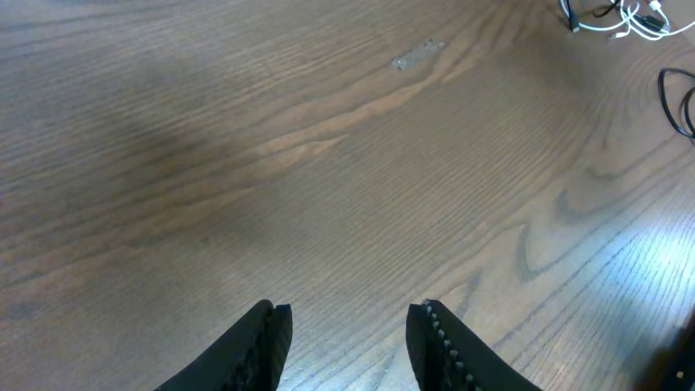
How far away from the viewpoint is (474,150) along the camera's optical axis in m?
0.39

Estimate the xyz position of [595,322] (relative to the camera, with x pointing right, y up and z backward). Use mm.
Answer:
(252, -130, -359)

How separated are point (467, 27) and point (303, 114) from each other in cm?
26.0

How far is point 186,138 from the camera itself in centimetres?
30.1

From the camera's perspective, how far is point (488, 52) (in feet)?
1.45

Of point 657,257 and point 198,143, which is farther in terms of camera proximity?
point 657,257

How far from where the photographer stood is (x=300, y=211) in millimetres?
309

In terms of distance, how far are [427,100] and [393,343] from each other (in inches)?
9.95

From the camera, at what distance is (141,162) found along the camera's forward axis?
28.5cm

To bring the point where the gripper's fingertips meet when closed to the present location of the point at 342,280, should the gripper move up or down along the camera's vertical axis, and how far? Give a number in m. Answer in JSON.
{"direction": "down", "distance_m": 0.038}

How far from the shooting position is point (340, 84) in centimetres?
36.4

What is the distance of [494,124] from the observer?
0.41m

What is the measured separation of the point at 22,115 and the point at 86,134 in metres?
0.05

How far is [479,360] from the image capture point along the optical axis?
63mm

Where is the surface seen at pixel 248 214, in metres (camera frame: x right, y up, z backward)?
(-0.085, -0.016, -0.296)

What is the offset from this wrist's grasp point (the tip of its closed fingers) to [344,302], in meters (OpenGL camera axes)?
(-0.004, -0.055, -0.200)

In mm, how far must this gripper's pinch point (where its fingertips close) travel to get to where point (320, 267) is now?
207

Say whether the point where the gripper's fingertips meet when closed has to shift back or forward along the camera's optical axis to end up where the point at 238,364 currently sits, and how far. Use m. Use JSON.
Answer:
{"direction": "back", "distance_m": 0.029}

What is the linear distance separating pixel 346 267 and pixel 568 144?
0.32m

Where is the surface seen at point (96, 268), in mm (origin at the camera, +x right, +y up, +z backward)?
(-184, -53, -253)

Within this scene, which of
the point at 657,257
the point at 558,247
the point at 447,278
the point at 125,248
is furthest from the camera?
the point at 657,257

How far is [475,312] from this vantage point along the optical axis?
0.33 metres

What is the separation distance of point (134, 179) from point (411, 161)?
248 millimetres

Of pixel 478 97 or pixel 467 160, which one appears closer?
pixel 467 160

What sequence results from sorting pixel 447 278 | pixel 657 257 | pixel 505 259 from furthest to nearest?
1. pixel 657 257
2. pixel 505 259
3. pixel 447 278

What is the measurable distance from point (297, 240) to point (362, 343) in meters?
0.10
